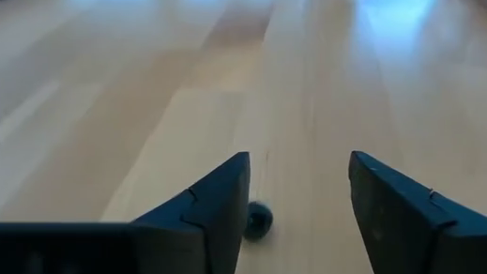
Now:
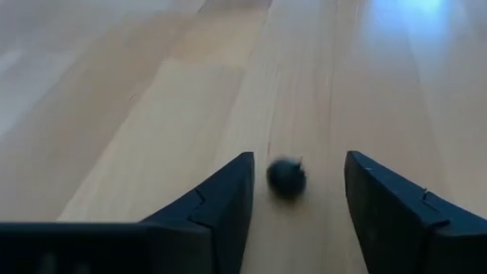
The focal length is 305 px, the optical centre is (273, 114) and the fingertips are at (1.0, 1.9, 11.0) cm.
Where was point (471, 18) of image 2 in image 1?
[432, 45]
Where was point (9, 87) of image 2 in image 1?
[48, 116]
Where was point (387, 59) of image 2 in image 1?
[362, 85]
